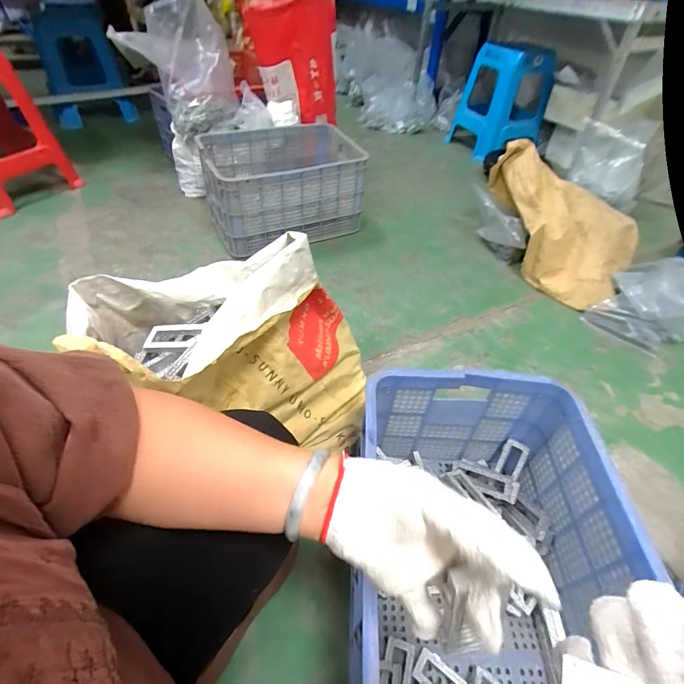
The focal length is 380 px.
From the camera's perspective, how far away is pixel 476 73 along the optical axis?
2215 mm

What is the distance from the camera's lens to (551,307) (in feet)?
3.896

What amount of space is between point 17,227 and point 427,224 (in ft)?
5.120

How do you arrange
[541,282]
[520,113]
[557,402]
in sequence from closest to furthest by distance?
[557,402] → [541,282] → [520,113]

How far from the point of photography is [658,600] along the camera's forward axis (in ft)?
0.697

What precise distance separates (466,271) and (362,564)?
1.253 metres

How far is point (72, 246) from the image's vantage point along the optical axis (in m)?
1.315

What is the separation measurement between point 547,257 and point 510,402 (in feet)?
2.477

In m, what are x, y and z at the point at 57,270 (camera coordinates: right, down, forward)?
(-0.855, -0.215, 1.136)

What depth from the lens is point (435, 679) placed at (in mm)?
565

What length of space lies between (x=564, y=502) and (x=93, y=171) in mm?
2215

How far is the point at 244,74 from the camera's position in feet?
5.244

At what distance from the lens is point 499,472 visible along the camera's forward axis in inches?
29.25

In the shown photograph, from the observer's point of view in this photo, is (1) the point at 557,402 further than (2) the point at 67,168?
No

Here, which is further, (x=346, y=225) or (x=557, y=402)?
(x=346, y=225)

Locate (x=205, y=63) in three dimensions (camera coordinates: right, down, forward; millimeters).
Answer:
(-495, -1012, 1373)

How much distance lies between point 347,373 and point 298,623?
16.64 inches

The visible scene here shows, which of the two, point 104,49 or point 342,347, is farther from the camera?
point 104,49

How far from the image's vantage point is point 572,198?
50.99 inches

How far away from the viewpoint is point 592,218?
1264mm

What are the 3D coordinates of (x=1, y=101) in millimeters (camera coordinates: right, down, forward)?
(-1204, -851, 1338)

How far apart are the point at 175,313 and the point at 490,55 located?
2263 millimetres

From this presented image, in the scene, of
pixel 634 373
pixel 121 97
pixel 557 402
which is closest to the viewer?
pixel 557 402
